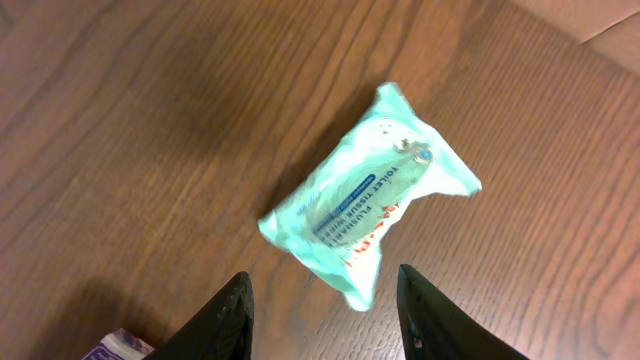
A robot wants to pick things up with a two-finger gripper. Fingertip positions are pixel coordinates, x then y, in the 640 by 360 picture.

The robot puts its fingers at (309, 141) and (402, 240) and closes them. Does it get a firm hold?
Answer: Yes

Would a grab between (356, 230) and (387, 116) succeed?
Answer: No

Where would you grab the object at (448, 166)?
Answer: [[317, 140], [401, 229]]

